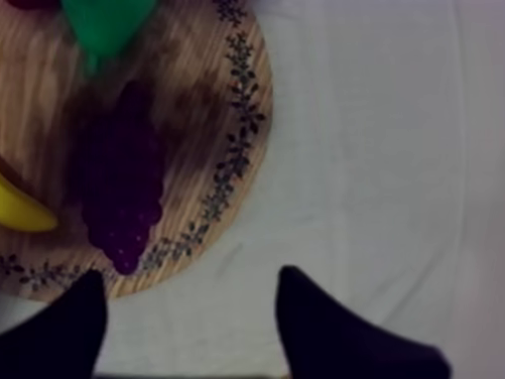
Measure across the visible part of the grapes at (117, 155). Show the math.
Actual span ≈ 11.1 cm
Edges: (111, 260), (121, 93)
Span in pixels = sqrt((121 - 111)^2 + (260 - 93)^2) = 167 px
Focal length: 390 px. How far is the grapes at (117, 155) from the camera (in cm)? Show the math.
Distance = focal length * actual span / span in pixels = 390 * 11.1 / 167 = 25.9 cm
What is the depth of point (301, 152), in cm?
31.5
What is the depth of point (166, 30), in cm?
26.6
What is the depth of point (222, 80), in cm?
28.0
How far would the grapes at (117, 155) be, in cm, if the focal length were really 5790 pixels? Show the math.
Distance = focal length * actual span / span in pixels = 5790 * 11.1 / 167 = 384.8 cm
